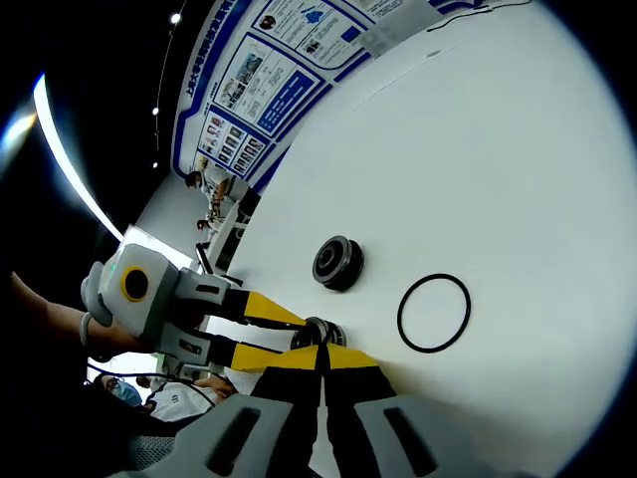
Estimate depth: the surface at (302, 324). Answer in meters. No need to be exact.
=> Estimated at 0.14m.
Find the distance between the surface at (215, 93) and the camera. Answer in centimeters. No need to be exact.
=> Roughly 194cm.
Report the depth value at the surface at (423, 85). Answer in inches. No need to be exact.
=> Roughly 9in from the viewpoint.
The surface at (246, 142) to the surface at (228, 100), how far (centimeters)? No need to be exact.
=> Around 76cm.
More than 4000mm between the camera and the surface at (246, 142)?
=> no
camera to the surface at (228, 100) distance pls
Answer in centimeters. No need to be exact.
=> Looks like 204cm.
